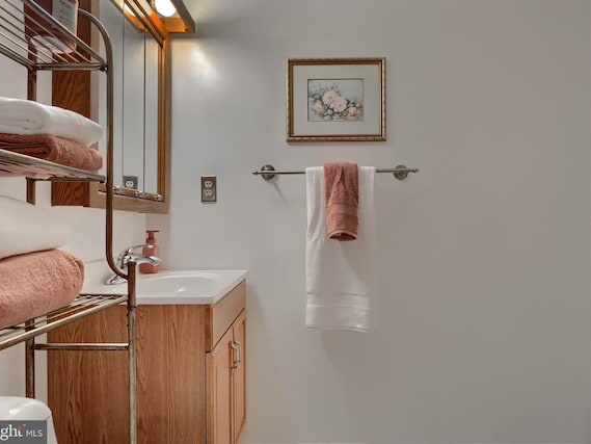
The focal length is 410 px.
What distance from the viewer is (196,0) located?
6.27 feet

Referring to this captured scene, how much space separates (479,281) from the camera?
184cm

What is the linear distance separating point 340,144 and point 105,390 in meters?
1.32

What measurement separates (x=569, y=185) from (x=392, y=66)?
98cm

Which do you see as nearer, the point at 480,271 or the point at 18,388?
the point at 18,388

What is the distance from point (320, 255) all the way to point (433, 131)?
774mm

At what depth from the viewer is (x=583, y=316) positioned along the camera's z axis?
182 centimetres

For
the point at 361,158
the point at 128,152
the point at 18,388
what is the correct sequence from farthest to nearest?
1. the point at 361,158
2. the point at 128,152
3. the point at 18,388

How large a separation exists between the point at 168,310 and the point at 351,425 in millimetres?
1117

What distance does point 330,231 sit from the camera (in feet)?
5.48

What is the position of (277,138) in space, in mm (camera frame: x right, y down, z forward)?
(-81, -385, 1893)

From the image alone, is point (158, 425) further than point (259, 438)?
No

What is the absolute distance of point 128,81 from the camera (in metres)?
1.57

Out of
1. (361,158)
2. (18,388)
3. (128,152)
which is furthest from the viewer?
(361,158)

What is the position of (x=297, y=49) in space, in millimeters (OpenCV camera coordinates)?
(11, -796, 1884)

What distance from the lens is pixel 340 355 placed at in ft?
6.11

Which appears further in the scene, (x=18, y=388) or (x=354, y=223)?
(x=354, y=223)

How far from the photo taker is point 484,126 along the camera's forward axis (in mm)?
1842

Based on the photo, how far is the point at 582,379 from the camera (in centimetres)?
182

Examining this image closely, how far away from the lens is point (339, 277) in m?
1.74

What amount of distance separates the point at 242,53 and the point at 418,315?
1.45 meters

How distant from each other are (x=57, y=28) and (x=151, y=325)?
0.80 m

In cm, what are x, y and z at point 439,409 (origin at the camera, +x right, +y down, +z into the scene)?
(66, 85, 184)
